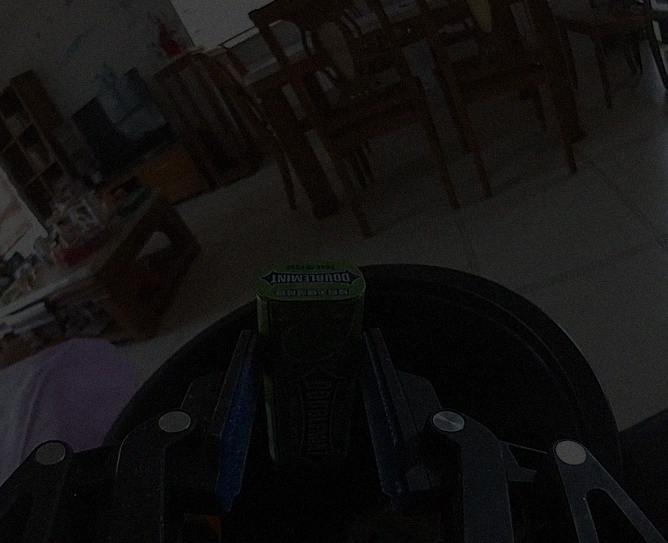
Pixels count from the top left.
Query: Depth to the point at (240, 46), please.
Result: 306 cm
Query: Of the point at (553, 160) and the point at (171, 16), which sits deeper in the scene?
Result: the point at (171, 16)
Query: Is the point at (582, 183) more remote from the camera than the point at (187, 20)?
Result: no
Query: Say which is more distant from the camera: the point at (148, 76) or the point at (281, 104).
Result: the point at (148, 76)
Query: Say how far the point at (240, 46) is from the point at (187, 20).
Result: 55 cm
